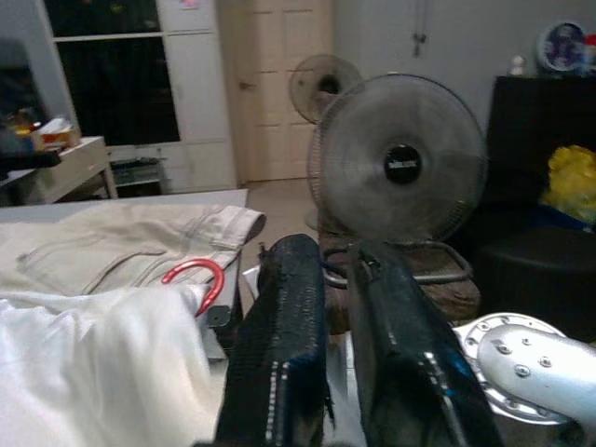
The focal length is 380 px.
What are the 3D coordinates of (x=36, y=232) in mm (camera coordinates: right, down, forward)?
(-431, 12, 605)

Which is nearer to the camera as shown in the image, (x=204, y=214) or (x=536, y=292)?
(x=204, y=214)

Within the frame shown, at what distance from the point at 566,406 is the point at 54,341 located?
33.5 centimetres

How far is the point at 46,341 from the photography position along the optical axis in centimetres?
28.2

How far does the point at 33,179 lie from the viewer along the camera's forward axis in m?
1.165

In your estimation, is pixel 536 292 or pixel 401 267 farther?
pixel 536 292

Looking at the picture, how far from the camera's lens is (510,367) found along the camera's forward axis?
0.199 meters

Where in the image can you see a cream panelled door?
(275,85)

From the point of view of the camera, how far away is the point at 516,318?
0.227 metres

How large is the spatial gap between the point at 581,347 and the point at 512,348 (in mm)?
38

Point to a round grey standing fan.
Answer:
[399,167]

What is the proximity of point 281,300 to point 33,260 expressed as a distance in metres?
0.598

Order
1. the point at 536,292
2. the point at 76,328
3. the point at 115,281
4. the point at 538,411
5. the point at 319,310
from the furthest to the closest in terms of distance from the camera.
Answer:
the point at 536,292, the point at 115,281, the point at 76,328, the point at 538,411, the point at 319,310

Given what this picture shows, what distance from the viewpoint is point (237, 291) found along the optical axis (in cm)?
52.1

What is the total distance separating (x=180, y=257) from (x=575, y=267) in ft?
2.845

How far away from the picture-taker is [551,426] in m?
0.195

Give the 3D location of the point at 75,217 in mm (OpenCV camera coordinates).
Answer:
(-400, -13, 660)

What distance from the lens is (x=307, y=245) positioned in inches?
3.41

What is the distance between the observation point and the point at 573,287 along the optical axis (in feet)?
2.826
